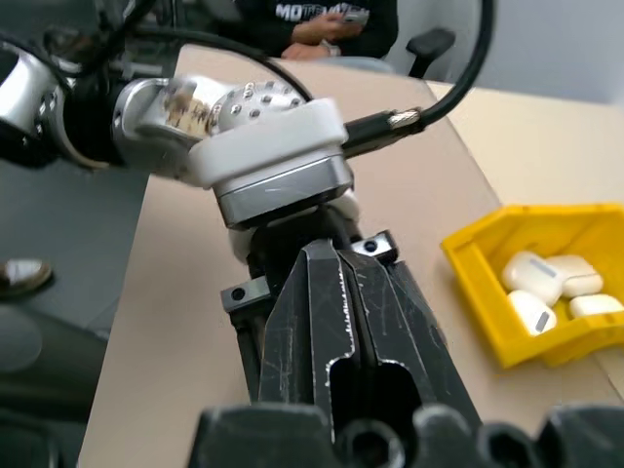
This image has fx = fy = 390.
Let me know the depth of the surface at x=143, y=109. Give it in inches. 9.0 in.
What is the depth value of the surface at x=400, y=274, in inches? Roughly 6.3 in.
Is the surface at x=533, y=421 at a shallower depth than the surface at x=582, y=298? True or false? True.
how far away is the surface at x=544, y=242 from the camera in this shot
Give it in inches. Approximately 14.5 in.
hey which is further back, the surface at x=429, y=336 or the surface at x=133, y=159 It's the surface at x=133, y=159.
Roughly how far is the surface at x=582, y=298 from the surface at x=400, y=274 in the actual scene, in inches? roughly 10.5 in
